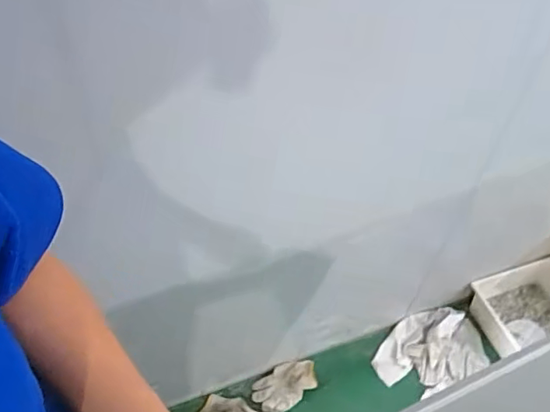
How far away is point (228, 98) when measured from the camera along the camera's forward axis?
32.00 inches

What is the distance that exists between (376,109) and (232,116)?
0.215m

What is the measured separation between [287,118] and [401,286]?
78.4 cm

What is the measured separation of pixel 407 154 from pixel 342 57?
0.199 metres

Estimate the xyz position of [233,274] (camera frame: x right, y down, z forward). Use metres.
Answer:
(-0.078, 0.129, 0.969)

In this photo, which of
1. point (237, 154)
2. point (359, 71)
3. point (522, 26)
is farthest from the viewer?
point (237, 154)

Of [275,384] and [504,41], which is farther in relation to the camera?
[275,384]

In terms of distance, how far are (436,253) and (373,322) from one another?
0.822ft

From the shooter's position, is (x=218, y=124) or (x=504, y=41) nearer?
(x=504, y=41)

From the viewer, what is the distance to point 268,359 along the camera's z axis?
4.294 ft

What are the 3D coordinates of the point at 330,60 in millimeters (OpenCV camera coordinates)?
(74, -198, 765)

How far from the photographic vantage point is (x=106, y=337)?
378 millimetres

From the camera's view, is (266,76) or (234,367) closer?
(266,76)

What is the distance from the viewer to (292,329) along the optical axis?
1.346 metres

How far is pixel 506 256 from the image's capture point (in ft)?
4.850

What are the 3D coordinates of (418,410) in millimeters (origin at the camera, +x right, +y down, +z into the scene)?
(166, 241, 614)

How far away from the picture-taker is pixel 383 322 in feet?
4.829

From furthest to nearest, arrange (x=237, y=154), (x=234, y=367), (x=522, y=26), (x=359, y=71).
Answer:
(x=234, y=367) > (x=237, y=154) > (x=359, y=71) > (x=522, y=26)

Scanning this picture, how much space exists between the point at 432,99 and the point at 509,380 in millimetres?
398

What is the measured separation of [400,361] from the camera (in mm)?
1421

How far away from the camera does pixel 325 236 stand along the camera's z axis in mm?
944

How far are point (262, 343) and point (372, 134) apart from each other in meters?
0.679

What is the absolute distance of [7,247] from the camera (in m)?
0.312
